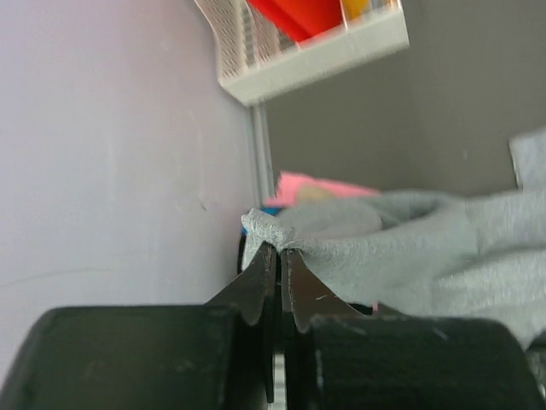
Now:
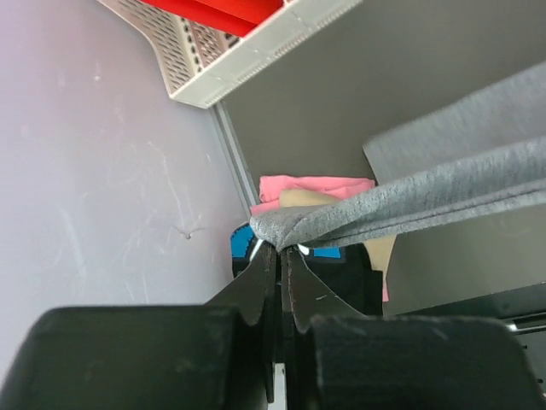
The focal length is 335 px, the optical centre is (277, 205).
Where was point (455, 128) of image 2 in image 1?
[466, 167]
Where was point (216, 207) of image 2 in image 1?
[232, 193]
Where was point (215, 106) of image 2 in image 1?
[253, 107]
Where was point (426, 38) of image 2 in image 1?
[456, 88]
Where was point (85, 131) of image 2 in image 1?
[146, 85]
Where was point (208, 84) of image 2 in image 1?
[257, 83]
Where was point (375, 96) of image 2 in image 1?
[402, 127]
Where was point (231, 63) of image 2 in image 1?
[283, 70]
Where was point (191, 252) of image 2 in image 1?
[202, 222]
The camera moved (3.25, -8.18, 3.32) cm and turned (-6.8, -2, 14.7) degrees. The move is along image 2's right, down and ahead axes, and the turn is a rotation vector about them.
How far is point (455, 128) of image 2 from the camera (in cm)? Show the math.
In image 1: (466, 167)
Lens distortion: small
Corrected for the turn = (466, 167) rotated by (6.8, 2, -14.7) degrees = (466, 74)
Parallax in y = 74 - 128 = -54 px
Pixels from centre = 74 - 205 = -131 px
Depth = (focal length * move down - pixels from centre * move ahead) / parallax = (335 * (-8.18) - (-131) * 3.32) / (-54) = (-2740.3 - (-434.92)) / (-54) = -2305.38 / (-54) = 42.7 cm
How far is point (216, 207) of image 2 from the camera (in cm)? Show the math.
In image 1: (232, 193)
Lens distortion: small
Corrected for the turn = (232, 193) rotated by (6.8, 2, -14.7) degrees = (237, 164)
Parallax in y = 164 - 207 = -43 px
Pixels from centre = 164 - 205 = -41 px
Depth = (focal length * move down - pixels from centre * move ahead) / parallax = (335 * (-8.18) - (-41) * 3.32) / (-43) = (-2740.3 - (-136.12)) / (-43) = -2604.18 / (-43) = 60.6 cm
